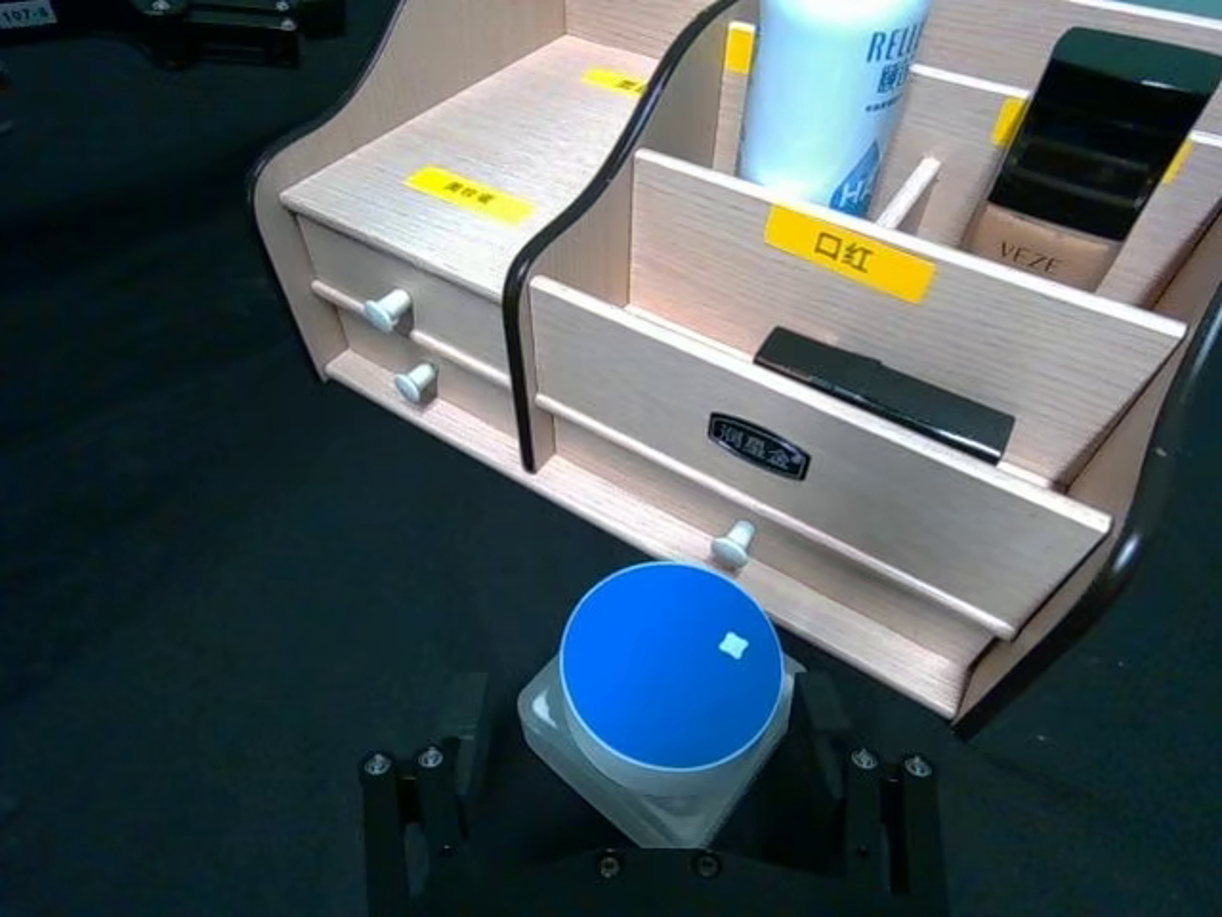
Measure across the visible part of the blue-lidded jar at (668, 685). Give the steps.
Actual size ≈ 6.8 cm
Edge pixels: (588, 801), (738, 586)
Size in the image = √((738 - 588)² + (801 - 586)²) = 262 px
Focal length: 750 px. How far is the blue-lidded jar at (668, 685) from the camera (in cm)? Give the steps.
Depth = focal length × actual size / size in the image = 750 × 6.8 / 262 = 19.5 cm
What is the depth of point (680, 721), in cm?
17.0
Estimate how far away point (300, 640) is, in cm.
24.0
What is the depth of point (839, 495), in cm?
20.1
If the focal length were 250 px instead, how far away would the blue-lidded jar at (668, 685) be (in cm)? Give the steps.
Depth = focal length × actual size / size in the image = 250 × 6.8 / 262 = 6.5 cm
